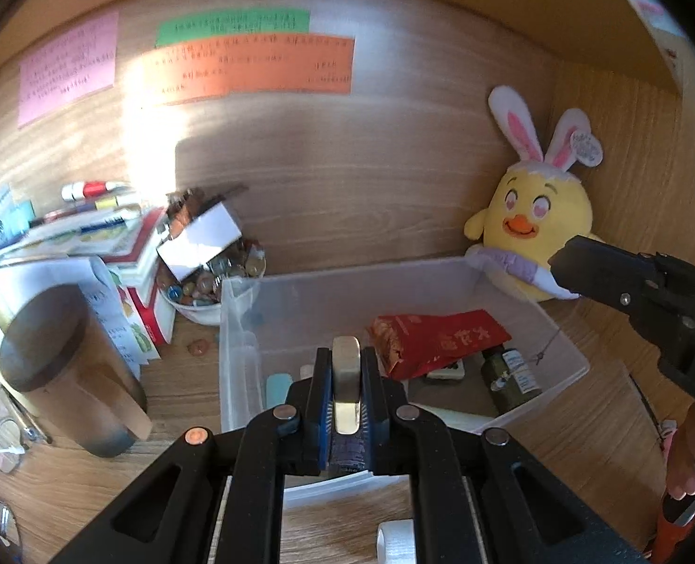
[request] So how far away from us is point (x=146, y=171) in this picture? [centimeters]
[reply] Maybe 22 cm.
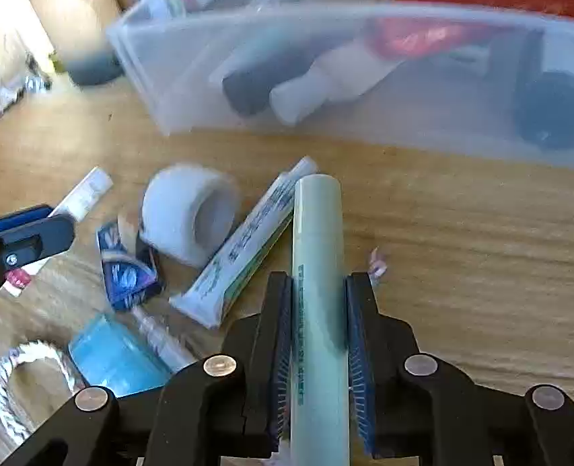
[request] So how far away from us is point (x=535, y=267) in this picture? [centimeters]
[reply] Maybe 14 cm.
